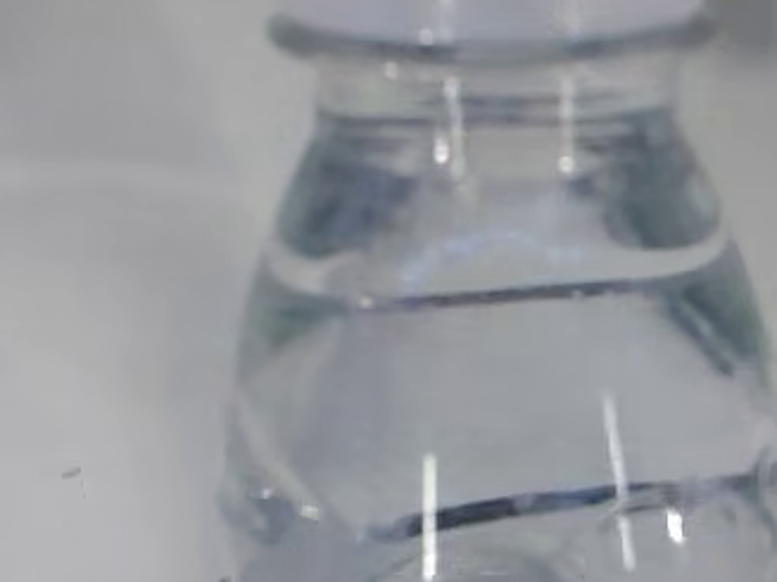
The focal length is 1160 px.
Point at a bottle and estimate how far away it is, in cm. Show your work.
Pixel: (509, 362)
Edge pixels: (236, 384), (775, 384)
Size in the image = 775 − 236 = 539 px
Real size ≈ 9.4 cm
Depth = focal length × real size / size in the image = 1160 × 9.4 / 539 = 20.2 cm
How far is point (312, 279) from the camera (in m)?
0.20
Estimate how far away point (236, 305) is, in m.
0.20
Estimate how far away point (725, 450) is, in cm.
20.7
